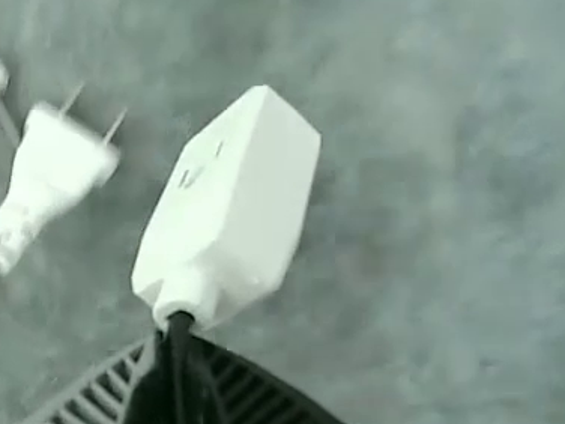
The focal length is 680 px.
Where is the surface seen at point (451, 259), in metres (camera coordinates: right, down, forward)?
(0.052, 0.015, 0.212)

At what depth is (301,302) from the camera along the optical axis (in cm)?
19.3

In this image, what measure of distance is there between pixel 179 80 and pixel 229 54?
0.055ft

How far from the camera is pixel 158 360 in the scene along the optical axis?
0.117m

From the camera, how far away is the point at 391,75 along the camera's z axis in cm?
21.2

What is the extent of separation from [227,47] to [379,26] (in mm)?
50

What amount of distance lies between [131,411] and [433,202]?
135 millimetres

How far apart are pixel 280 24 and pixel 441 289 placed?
0.093 metres

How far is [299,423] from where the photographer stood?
99 mm

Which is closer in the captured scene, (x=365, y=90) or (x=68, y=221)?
(x=68, y=221)

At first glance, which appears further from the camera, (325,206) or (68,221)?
(325,206)

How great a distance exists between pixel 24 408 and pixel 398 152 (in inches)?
5.04

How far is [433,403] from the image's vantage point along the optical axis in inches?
8.03

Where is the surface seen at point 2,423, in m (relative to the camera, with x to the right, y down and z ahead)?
(-0.069, 0.052, 0.162)

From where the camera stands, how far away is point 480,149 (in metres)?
0.220

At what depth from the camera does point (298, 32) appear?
203mm

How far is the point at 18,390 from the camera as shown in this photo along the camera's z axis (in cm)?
16.4

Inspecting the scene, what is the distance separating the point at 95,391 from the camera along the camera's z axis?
0.104 metres

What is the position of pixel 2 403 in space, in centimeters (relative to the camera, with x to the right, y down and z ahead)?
(-6.9, 4.7, 16.2)

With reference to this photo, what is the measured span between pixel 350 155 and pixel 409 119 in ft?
0.077
